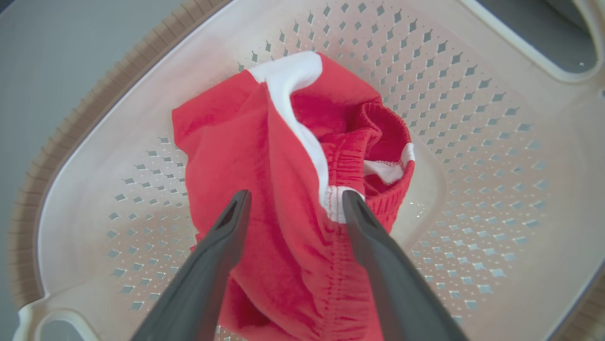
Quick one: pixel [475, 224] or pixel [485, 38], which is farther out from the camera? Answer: pixel [475, 224]
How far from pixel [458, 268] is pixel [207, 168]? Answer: around 19.0 cm
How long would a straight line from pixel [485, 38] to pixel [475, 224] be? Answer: around 13.6 cm
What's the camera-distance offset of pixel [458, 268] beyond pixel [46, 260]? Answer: around 4.7 cm
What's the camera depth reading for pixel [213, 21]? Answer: around 12.5 cm
